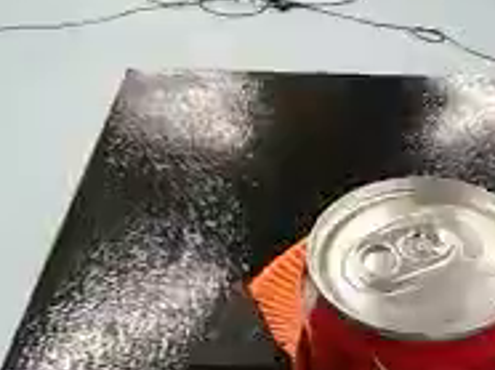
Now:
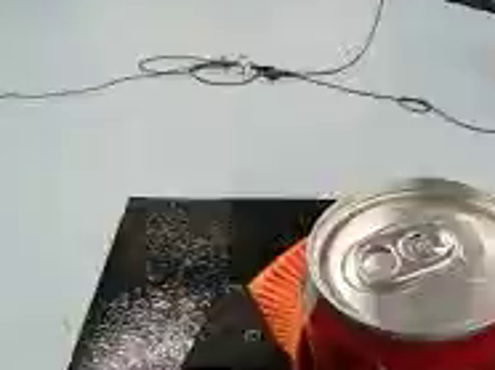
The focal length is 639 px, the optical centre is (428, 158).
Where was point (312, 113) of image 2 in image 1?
[324, 42]
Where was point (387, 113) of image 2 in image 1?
[400, 42]
